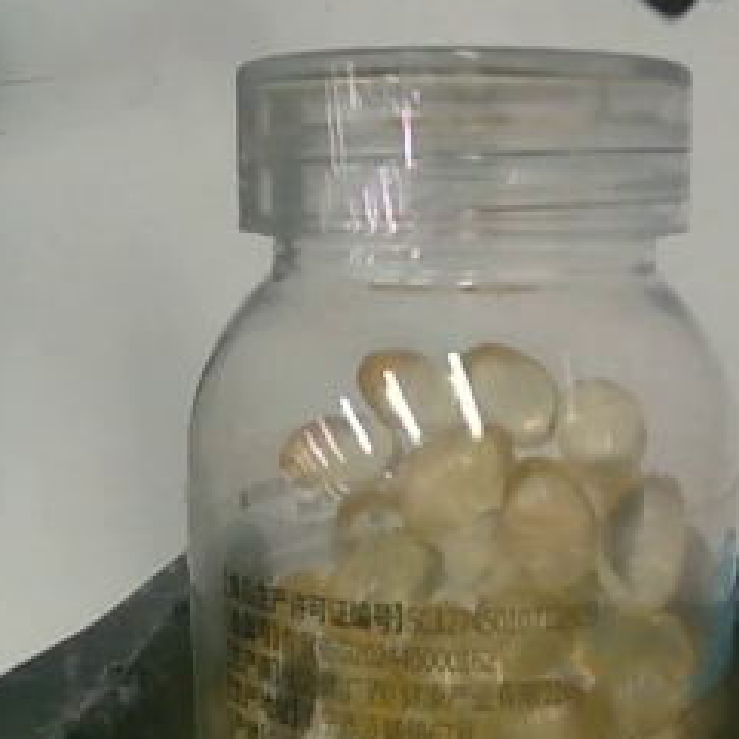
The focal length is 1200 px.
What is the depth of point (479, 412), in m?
0.088
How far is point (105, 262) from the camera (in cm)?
50.1
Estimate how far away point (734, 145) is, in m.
0.570
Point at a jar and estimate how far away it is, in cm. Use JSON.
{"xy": [461, 482], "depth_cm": 8.8}
